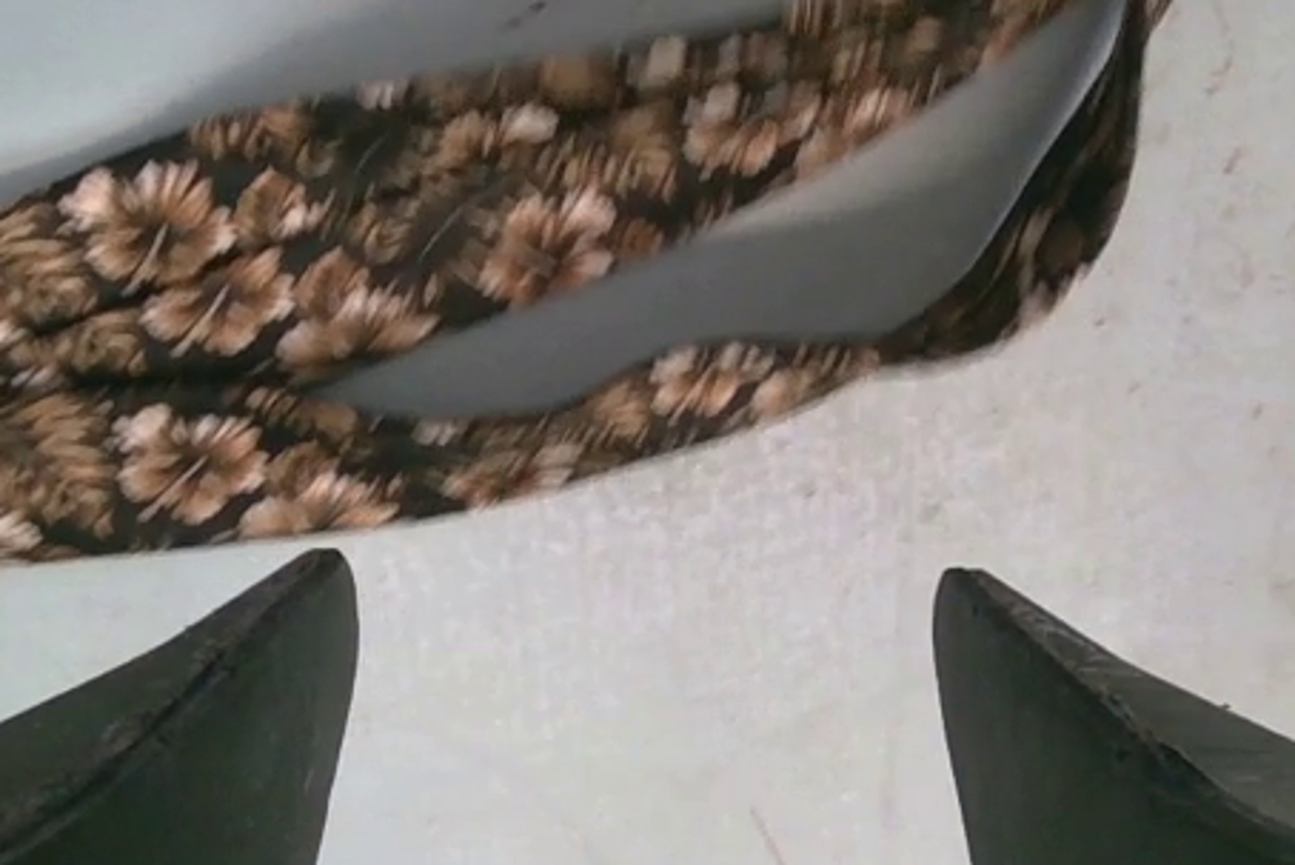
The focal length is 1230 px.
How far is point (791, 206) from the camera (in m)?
0.235
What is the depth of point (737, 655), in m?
0.277
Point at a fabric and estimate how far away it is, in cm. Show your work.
Position in the image: (24, 401)
Edges: (298, 104), (462, 506)
Apparent span = √((462 − 298)² + (506 − 104)²) = 434 px
Physical span ≈ 7.9 cm
Depth = focal length × physical span ÷ apparent span = 1230 × 7.9 ÷ 434 = 22.4 cm
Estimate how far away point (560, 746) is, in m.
0.275
